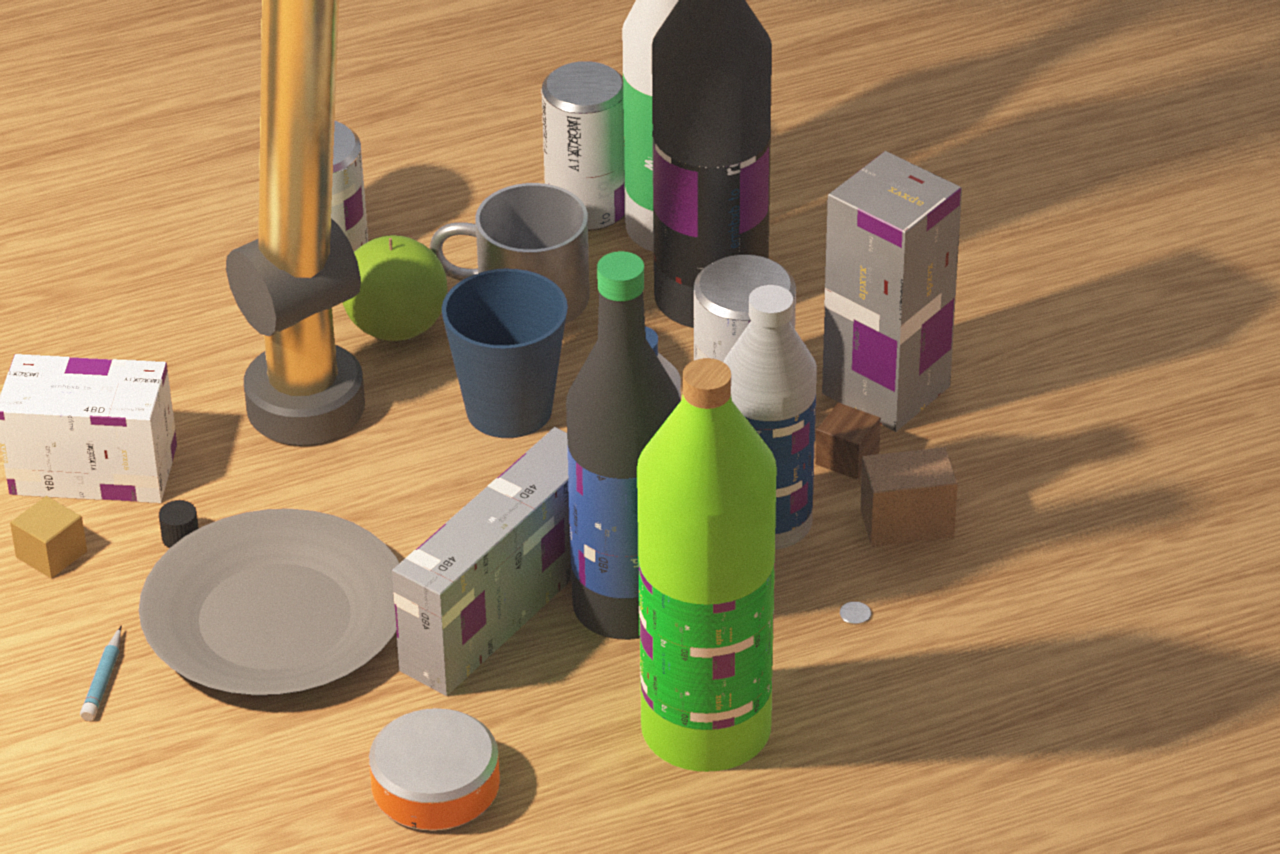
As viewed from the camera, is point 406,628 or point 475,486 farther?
point 475,486

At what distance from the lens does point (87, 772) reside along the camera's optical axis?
2433 millimetres

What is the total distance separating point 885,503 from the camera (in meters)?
2.564

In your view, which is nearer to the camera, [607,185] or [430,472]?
[430,472]

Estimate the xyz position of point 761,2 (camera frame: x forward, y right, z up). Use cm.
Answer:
(310.1, 10.3, 36.1)

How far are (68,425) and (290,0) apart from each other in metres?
0.386

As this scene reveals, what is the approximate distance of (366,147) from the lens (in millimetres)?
2953

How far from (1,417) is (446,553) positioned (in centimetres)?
36.6

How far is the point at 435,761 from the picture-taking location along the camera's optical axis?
7.838 feet

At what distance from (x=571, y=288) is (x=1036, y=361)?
356mm

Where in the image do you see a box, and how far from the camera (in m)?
(890, 289), 2.601 m

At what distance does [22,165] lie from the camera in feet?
9.643

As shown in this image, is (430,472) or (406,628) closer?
(406,628)

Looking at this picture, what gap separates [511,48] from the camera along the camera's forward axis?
305.4cm

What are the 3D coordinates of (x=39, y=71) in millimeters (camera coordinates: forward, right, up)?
(3037, -501, 296)

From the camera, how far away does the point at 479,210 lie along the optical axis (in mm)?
2764

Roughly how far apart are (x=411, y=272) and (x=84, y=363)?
0.848 ft

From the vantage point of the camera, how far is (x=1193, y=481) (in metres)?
2.639

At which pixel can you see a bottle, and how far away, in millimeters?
[779,404], 2500 millimeters
